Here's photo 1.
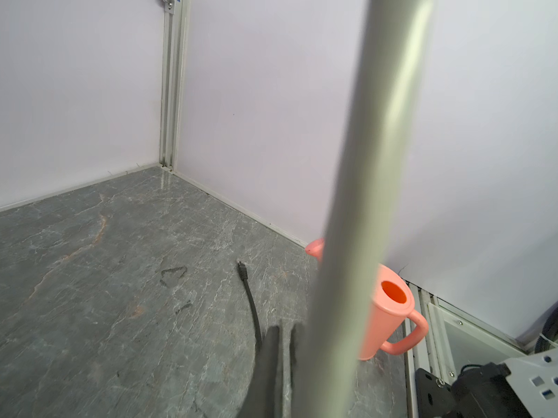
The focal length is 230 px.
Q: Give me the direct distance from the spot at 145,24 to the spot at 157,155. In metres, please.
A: 0.301 m.
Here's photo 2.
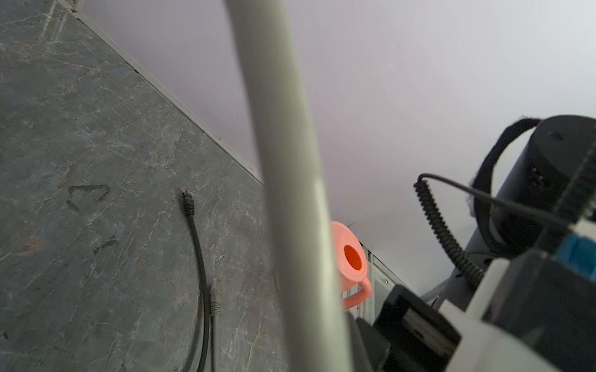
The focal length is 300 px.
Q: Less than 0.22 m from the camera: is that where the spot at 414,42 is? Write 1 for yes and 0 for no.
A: 0
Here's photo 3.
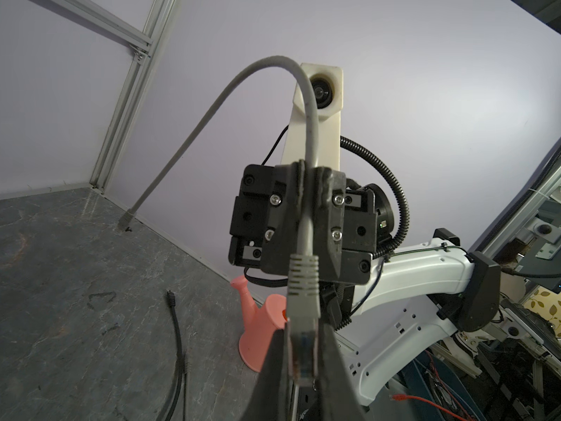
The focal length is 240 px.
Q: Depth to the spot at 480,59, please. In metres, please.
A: 0.536 m.
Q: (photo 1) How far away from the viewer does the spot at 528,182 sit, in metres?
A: 0.432 m.
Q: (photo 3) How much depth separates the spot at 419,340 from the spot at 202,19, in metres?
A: 0.269 m.
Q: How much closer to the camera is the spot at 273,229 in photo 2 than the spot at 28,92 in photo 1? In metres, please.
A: 0.331 m.
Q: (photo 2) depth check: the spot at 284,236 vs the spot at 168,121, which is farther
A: The spot at 168,121.
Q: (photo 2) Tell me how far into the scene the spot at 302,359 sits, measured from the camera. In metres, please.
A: 0.070 m.
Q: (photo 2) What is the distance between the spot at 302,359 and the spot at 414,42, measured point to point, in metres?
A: 0.551 m.
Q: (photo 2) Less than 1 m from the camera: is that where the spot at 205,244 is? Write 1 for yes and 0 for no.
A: 1
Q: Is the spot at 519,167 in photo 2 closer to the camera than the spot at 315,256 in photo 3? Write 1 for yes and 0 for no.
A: 0
